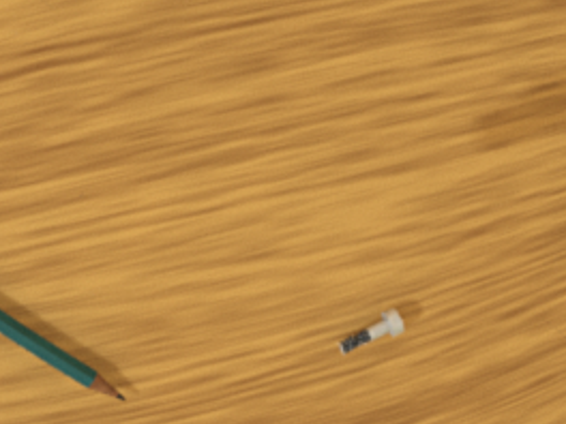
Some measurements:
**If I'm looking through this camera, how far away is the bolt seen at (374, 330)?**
It's about 26.1 cm away.

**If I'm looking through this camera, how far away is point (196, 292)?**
It's about 24.9 cm away.

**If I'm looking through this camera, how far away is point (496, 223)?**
It's about 27.4 cm away.

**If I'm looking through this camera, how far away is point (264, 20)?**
It's about 23.5 cm away.

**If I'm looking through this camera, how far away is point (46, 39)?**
It's about 21.8 cm away.

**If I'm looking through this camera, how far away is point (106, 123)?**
It's about 22.9 cm away.

